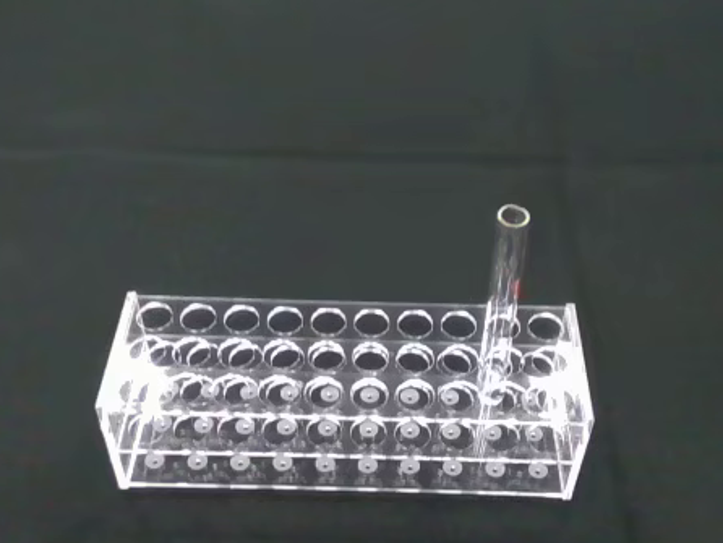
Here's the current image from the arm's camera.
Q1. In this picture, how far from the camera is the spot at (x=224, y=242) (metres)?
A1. 0.687 m

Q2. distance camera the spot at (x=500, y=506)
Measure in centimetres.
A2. 54.5 cm

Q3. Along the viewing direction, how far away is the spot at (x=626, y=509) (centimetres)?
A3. 54.5 cm

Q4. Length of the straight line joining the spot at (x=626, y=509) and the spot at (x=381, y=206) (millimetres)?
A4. 278 mm

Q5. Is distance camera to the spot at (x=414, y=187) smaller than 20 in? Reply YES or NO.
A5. NO

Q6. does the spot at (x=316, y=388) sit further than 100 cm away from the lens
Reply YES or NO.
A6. NO

